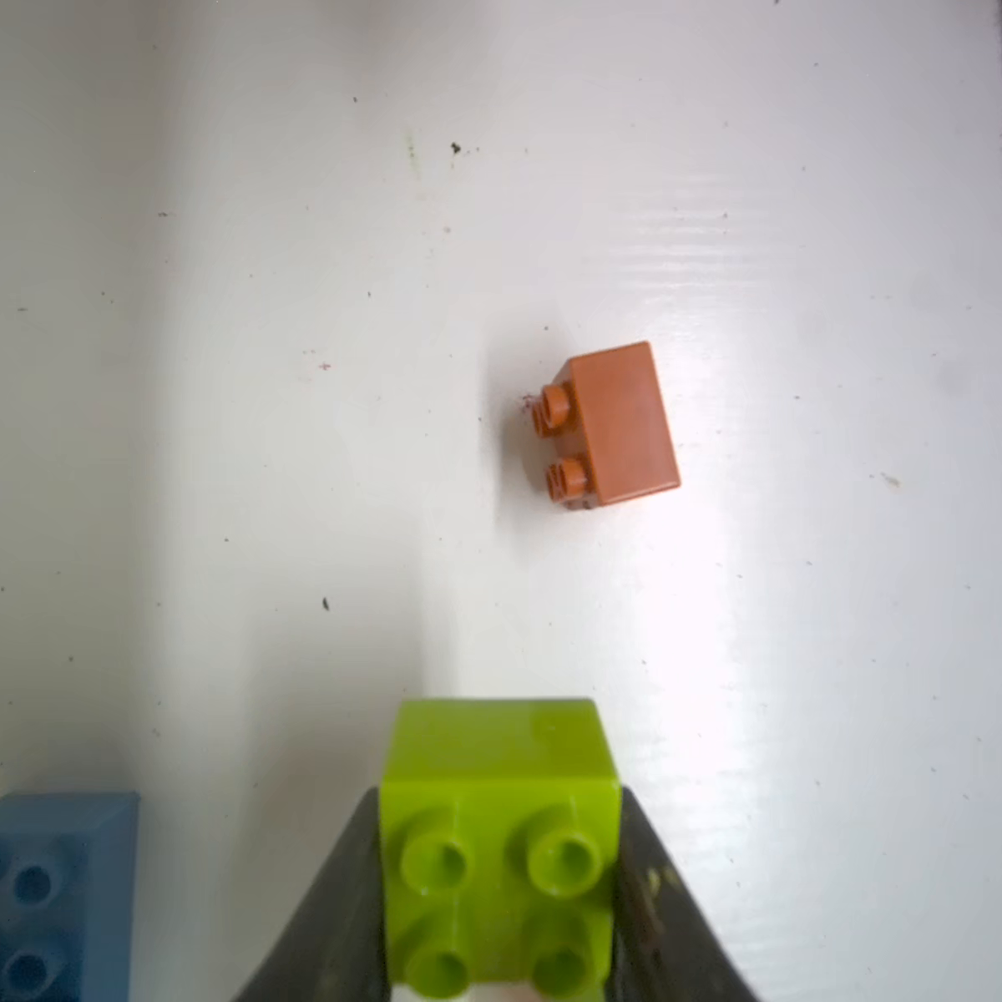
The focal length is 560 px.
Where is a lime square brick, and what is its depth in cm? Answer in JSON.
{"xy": [498, 791], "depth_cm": 7.5}
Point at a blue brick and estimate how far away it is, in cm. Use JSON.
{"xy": [31, 867], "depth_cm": 11.5}
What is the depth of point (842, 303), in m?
0.162
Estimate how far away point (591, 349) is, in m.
0.154
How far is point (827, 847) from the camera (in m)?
0.152
